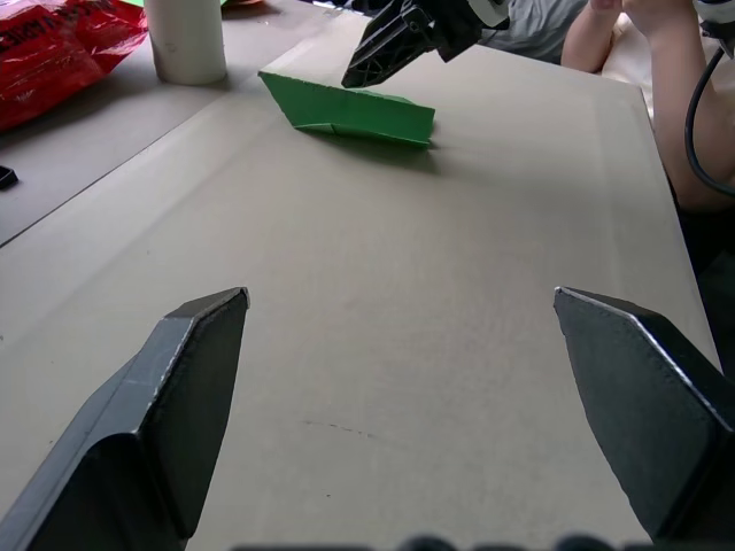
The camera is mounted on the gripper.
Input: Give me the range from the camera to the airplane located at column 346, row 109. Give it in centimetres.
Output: 35 centimetres
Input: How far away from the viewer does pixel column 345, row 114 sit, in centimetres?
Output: 35 centimetres
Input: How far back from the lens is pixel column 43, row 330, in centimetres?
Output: 21 centimetres
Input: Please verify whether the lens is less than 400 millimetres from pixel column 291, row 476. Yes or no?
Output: yes
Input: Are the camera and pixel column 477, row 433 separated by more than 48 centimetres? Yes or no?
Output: no
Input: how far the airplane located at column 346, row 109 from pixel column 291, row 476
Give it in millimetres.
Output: 269 millimetres
